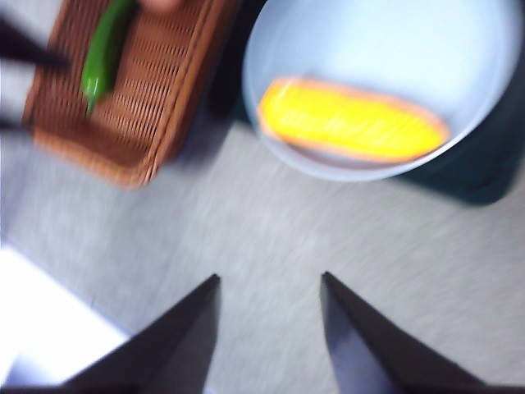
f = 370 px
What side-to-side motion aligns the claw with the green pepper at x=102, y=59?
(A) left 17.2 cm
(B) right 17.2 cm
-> A
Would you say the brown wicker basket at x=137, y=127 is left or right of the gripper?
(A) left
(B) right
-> A
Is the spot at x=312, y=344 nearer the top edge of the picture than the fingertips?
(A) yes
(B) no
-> B
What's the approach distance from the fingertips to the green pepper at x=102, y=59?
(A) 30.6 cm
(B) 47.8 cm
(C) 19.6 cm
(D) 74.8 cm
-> A
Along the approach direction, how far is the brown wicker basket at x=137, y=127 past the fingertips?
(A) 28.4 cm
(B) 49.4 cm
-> A
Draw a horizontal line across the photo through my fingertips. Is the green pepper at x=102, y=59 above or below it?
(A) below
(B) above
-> B
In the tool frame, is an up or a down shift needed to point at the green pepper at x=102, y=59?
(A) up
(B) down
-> A
